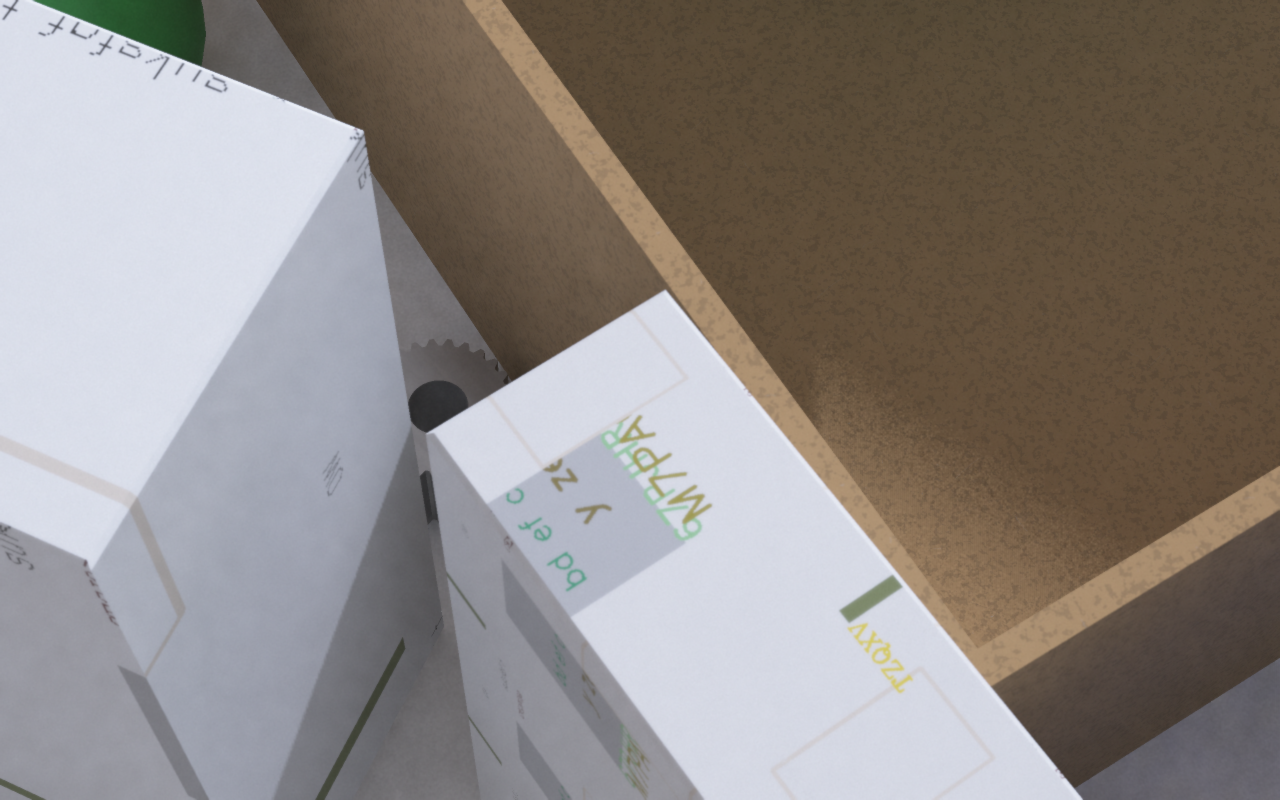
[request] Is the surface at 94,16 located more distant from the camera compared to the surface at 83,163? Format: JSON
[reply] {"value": true}
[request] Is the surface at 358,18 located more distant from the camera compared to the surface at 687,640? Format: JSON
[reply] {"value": true}
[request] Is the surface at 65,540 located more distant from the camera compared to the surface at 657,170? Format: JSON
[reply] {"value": false}
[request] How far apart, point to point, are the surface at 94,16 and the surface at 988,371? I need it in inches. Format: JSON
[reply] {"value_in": 7.8}
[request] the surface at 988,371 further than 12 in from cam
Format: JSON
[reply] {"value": true}
